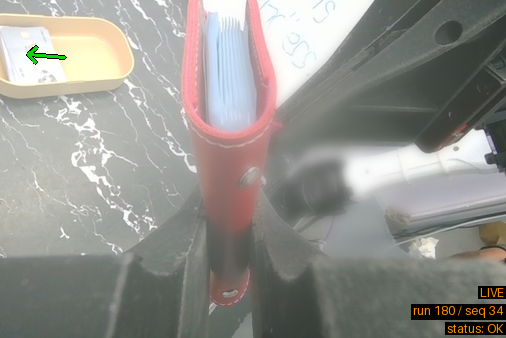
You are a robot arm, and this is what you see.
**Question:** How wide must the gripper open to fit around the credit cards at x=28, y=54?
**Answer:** 65mm.

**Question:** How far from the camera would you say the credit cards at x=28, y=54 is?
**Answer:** 444mm.

